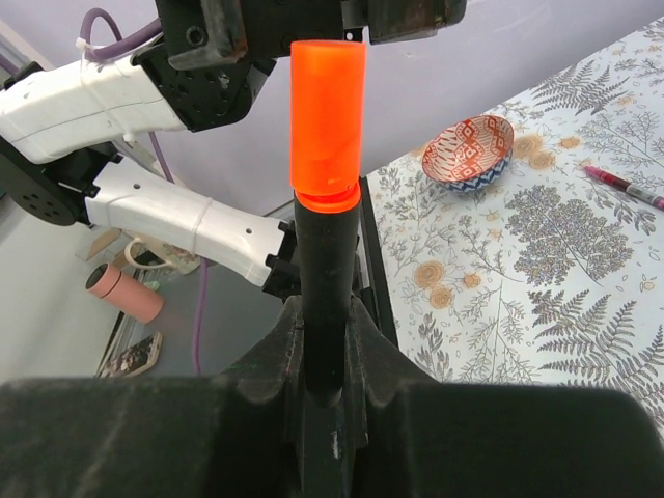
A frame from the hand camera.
<question>Report the depth value at pixel column 581, row 82. Tell me briefly.</question>
<answer>The camera is 552 millimetres from pixel column 581, row 82.</answer>
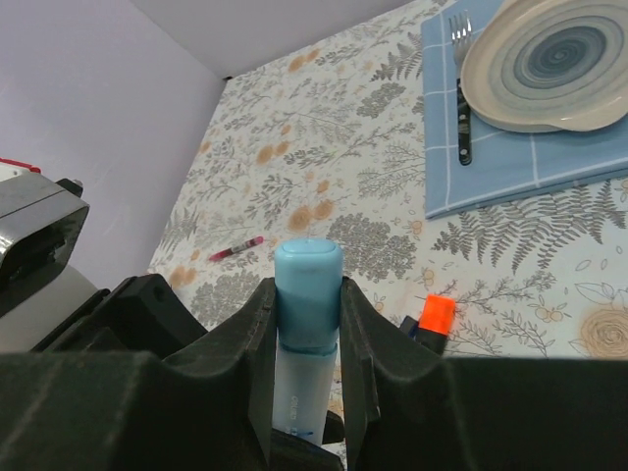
<question>Report the depth value at pixel column 233, row 271. Tell me briefly.</question>
<answer>The camera is 581 millimetres from pixel column 233, row 271.</answer>
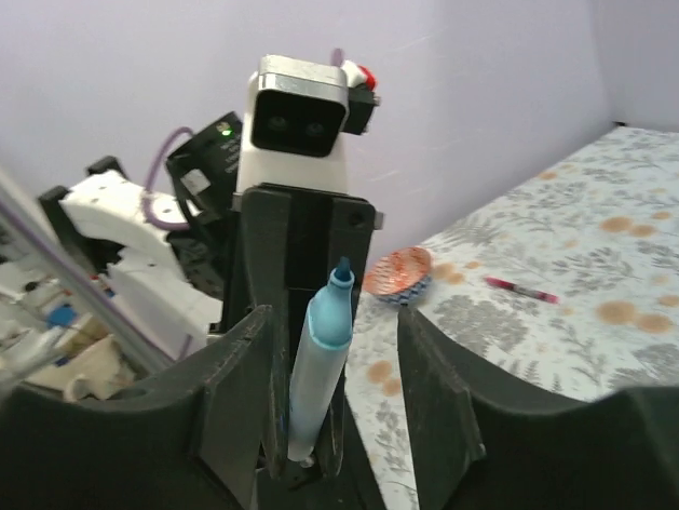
<question>Report the depth value at pixel column 173, row 146. Tell me briefly.</question>
<answer>The camera is 700 millimetres from pixel column 173, row 146.</answer>
